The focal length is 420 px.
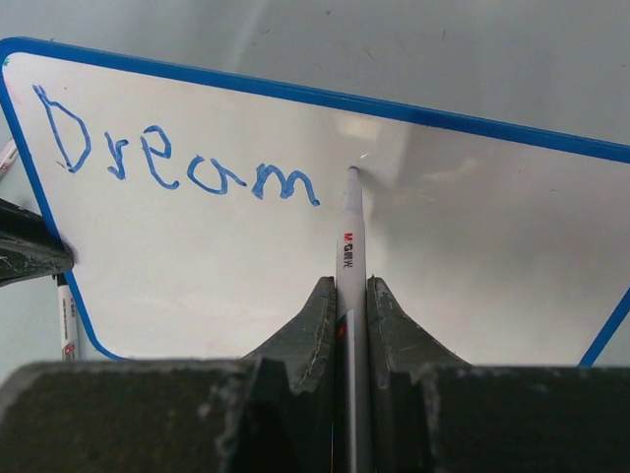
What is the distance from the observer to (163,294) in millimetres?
259

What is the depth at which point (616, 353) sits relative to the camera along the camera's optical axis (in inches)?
10.98

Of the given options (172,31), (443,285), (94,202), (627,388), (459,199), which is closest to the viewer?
(627,388)

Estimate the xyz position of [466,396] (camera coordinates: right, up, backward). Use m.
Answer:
(0.012, -0.013, -0.032)

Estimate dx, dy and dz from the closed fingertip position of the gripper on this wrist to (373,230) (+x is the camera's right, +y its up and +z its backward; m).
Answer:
(0.013, 0.021, -0.044)

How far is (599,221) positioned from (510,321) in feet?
0.20

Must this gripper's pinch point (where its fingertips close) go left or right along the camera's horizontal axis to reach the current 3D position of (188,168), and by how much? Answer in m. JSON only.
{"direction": "left", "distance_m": 0.073}

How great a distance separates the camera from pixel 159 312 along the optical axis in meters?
0.27

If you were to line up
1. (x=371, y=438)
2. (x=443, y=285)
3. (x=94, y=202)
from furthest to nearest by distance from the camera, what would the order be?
(x=94, y=202) → (x=443, y=285) → (x=371, y=438)

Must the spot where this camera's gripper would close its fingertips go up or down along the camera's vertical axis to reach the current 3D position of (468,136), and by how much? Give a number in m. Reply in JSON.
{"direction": "up", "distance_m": 0.056}

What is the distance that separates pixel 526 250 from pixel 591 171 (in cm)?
4.1

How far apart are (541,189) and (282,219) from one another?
0.12 meters

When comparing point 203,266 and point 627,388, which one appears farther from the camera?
point 203,266

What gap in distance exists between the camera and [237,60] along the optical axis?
385 mm

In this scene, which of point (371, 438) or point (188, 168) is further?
point (188, 168)

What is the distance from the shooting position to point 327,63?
371 millimetres

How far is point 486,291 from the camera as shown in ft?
0.62

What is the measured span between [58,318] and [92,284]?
0.11 m

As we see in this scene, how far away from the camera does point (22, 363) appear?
346 millimetres

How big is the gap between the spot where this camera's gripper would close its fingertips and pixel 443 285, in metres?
0.07

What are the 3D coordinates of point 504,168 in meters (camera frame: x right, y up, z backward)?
(0.075, 0.027, -0.160)

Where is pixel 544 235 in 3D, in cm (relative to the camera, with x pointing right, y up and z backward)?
(9.6, 0.1, -16.8)

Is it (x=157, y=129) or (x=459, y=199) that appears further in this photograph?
(x=157, y=129)

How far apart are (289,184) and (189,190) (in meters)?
0.05

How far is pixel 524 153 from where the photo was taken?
0.509ft

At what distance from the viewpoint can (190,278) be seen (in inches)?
9.65

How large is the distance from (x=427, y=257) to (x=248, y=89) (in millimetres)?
106
